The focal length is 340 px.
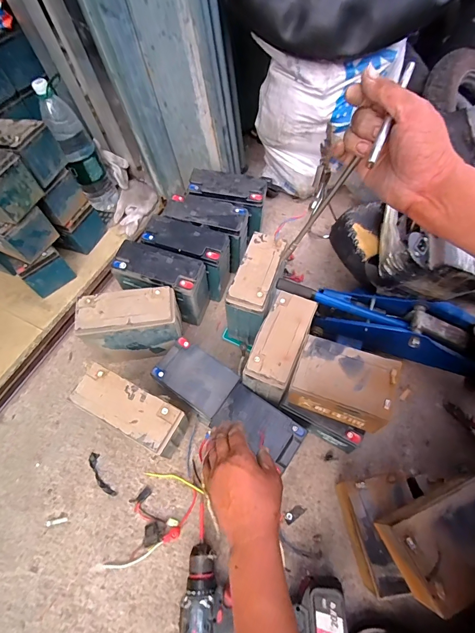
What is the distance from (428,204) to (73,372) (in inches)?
28.66

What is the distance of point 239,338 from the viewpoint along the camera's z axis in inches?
29.52

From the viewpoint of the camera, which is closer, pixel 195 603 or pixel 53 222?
pixel 195 603

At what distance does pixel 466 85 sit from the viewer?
0.849 metres

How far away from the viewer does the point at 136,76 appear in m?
0.689

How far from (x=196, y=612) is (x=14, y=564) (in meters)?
0.341

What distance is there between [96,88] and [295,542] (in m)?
1.085

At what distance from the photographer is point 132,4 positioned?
24.62 inches

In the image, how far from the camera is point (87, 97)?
87.4 cm

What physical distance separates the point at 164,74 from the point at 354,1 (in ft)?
1.261

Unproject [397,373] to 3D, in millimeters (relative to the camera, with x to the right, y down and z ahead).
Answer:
(243, 87, 510)

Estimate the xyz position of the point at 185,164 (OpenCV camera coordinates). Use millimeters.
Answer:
(-138, -405, 896)

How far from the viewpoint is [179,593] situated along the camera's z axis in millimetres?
565

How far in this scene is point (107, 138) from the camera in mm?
966

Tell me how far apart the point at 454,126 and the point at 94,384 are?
34.42 inches

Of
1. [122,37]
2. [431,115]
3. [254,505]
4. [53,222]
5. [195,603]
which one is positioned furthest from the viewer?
[53,222]

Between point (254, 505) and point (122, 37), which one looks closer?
point (254, 505)

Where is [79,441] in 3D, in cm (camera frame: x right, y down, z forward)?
(-31.6, 25.0, 67.3)

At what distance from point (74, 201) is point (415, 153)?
0.781m

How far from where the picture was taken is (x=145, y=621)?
0.545m

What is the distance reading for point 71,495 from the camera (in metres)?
0.636

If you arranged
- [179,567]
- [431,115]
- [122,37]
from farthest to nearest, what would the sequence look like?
1. [122,37]
2. [179,567]
3. [431,115]

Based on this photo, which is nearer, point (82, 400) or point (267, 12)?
point (82, 400)
